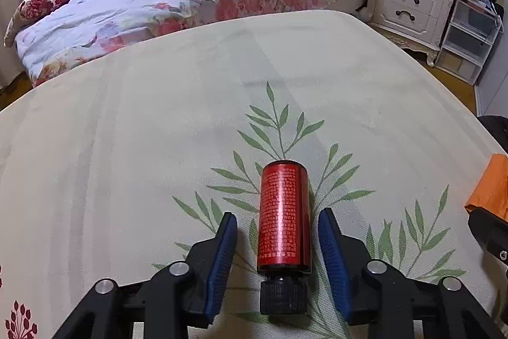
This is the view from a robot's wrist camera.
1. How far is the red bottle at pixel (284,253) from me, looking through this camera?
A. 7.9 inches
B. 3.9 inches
B
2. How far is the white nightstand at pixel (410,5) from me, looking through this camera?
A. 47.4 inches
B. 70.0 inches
A
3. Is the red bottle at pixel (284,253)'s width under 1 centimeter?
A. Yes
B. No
B
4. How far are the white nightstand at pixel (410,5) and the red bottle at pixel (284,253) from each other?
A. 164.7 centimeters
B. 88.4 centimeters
A
